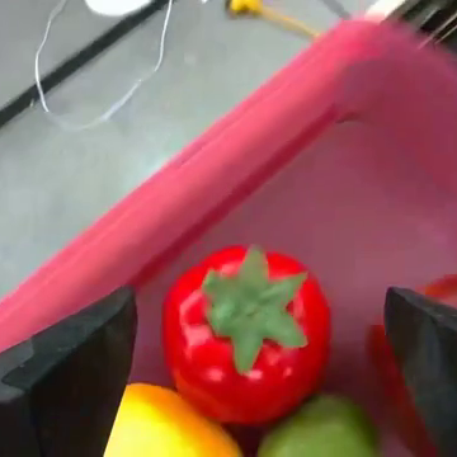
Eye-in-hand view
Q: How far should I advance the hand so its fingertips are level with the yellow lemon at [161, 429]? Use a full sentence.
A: Only counting the approach direction, the yellow lemon at [161, 429] is forward of the fingertip plane by 2.1 centimetres.
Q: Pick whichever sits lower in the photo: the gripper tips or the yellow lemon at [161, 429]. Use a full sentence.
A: The yellow lemon at [161, 429] is lower in the photo.
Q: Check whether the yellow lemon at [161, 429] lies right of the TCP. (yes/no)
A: no
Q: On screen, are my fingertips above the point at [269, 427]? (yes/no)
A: Yes.
